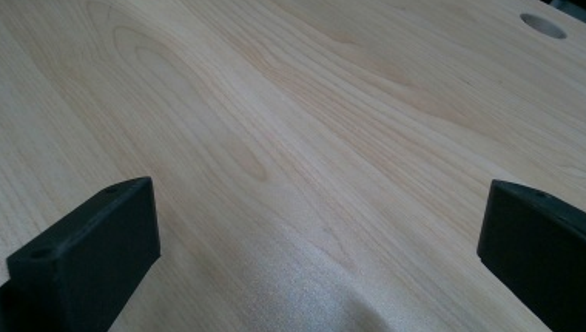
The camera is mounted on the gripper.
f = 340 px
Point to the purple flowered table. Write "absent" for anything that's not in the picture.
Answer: absent
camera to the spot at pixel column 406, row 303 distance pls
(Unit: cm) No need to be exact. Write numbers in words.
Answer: Twelve centimetres.
